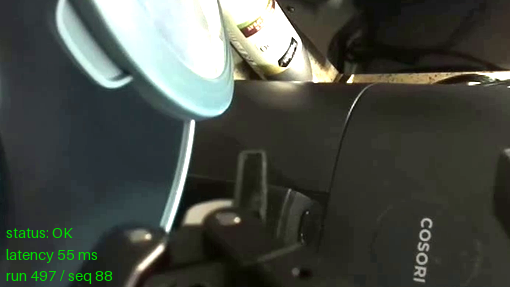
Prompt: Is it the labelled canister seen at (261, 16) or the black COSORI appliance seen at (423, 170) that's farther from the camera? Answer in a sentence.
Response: The labelled canister is further.

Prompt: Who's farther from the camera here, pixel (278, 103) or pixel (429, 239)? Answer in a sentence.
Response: Pixel (278, 103) is the farther one.

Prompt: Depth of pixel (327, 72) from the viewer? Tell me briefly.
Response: Around 622 millimeters.

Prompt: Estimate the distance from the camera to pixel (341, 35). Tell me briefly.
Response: 595 millimeters from the camera.

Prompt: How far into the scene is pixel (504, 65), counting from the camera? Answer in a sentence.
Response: It's about 540 millimeters away.

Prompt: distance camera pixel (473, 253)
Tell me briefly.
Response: About 279 millimeters.

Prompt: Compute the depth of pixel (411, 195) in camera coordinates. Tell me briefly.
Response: 310 millimeters from the camera.

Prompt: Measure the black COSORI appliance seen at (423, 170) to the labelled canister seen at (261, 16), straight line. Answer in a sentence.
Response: It's about 198 millimeters.

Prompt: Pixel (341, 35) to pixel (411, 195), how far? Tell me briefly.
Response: Somewhere around 322 millimeters.

